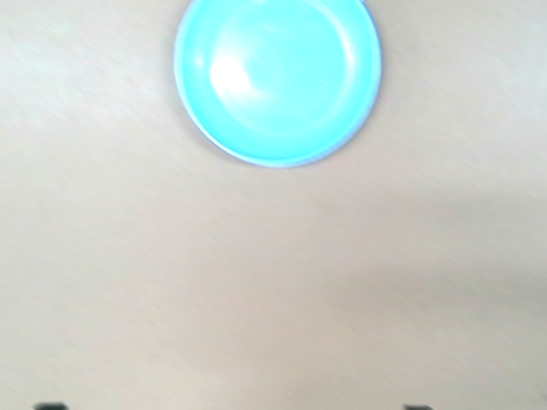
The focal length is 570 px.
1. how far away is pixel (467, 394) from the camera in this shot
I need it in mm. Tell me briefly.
Depth: 637 millimetres.
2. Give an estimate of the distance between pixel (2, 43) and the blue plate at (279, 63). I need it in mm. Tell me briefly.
288 millimetres
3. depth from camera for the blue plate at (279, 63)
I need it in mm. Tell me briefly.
585 millimetres, roughly.
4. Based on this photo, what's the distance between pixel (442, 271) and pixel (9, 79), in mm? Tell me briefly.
Somewhere around 503 millimetres.
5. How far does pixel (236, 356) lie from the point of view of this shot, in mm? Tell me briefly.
I'd say 633 millimetres.
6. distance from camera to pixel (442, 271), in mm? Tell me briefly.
Maybe 618 millimetres.
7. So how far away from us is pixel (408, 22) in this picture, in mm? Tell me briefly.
About 584 millimetres from the camera.
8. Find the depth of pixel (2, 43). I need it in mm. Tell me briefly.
That's 590 millimetres.
